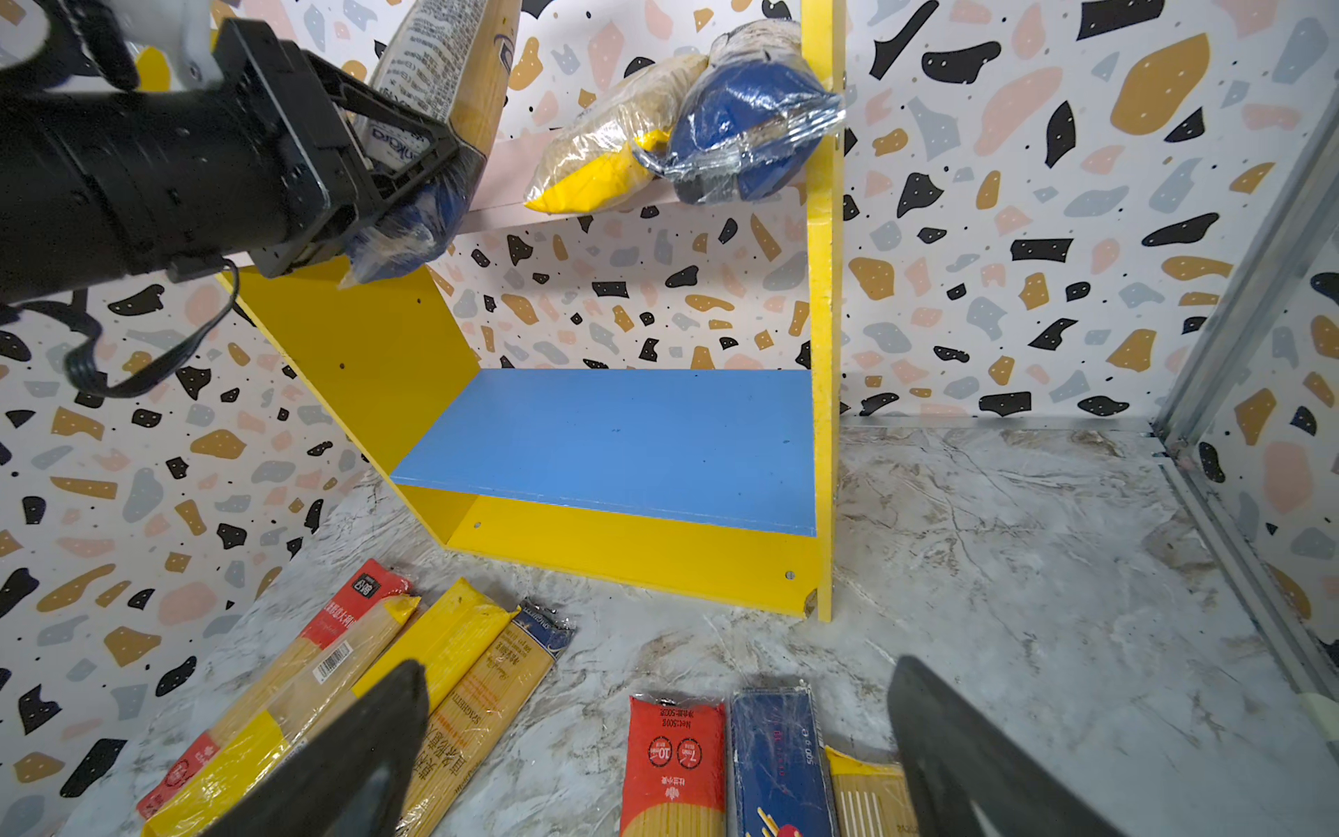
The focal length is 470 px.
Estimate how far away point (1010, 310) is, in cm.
53.5
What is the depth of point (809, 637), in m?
0.459
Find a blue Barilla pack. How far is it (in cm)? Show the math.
Pixel: (783, 789)
Edge pixels: (733, 767), (823, 761)
Span in the image = sqrt((823 - 733)**2 + (767 - 761)**2) = 90 px
Physical span ~ 6.9 cm
Depth = focal length * physical span / span in the image = 470 * 6.9 / 90 = 36.0 cm
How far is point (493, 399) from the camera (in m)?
0.629
